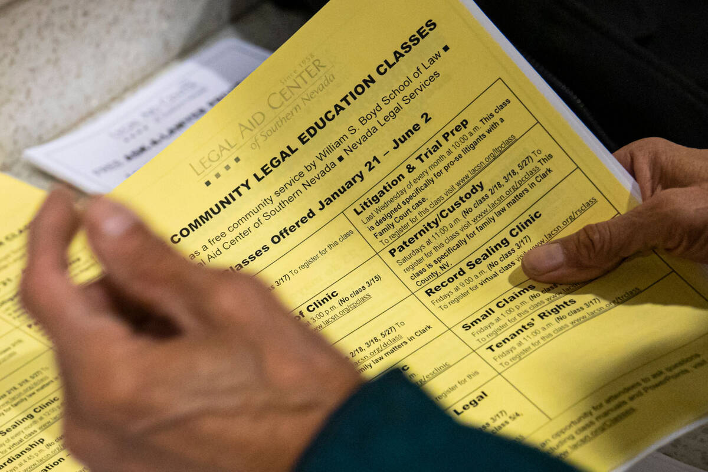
Q: What's the camera depth reading for the white paper at (148, 118)?
a. 232 millimetres
b. 1039 millimetres
c. 490 millimetres
A: c
